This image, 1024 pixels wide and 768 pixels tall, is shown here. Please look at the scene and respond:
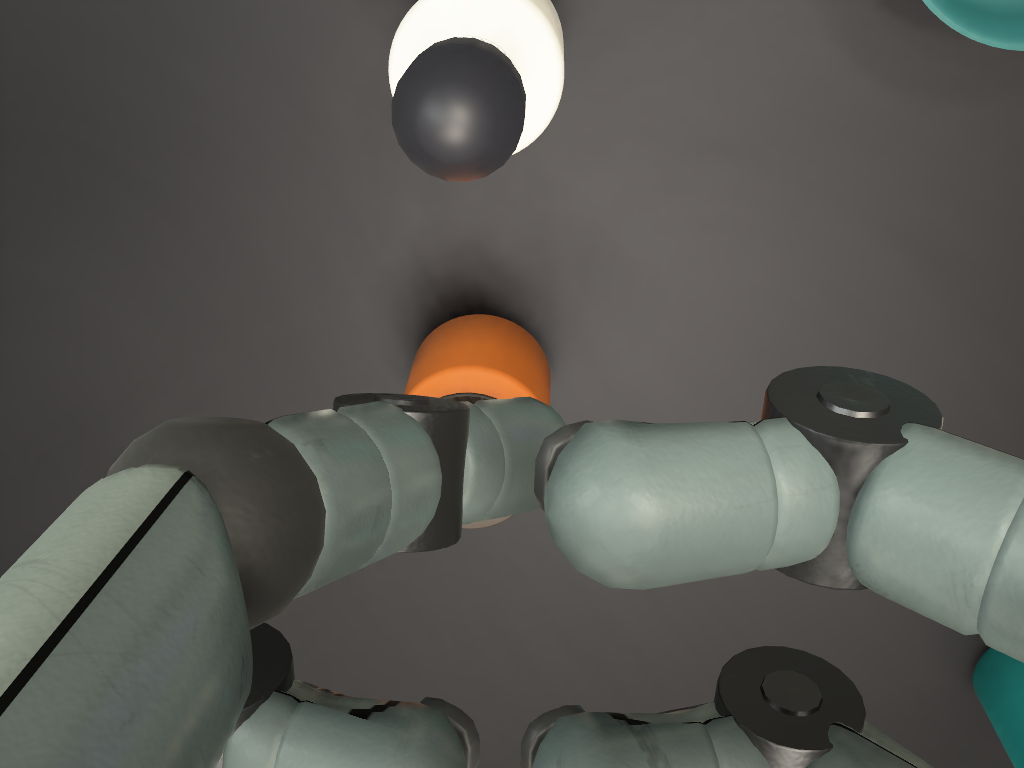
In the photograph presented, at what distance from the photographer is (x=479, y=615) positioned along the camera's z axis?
0.603 meters

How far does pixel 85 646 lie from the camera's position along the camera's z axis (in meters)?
0.058

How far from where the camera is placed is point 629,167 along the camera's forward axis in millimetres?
475

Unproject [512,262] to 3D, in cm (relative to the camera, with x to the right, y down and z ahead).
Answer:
(0.0, -6.2, 49.9)

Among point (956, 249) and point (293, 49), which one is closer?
point (293, 49)

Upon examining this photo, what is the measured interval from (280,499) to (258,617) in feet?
0.034

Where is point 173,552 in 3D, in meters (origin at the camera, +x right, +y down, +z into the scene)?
(-0.023, 0.012, 0.068)

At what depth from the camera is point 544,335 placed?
517 millimetres

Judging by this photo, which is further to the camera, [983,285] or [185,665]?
[983,285]

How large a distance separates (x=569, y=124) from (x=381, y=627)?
32.9 centimetres

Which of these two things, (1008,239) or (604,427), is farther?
(1008,239)

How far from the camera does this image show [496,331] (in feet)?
1.609

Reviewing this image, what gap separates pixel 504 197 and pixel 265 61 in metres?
0.129

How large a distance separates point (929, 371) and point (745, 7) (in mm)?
213

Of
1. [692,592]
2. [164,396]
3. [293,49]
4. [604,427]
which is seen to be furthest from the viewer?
[692,592]

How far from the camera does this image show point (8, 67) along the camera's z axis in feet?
1.529

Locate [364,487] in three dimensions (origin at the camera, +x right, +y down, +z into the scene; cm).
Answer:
(-1.4, 1.0, 9.3)

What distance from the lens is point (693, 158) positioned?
0.472 m

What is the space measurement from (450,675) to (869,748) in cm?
55.0

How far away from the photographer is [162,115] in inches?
18.63

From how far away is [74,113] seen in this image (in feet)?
1.557

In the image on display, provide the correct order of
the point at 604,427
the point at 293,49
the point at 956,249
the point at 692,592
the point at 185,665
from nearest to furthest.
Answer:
the point at 185,665
the point at 604,427
the point at 293,49
the point at 956,249
the point at 692,592
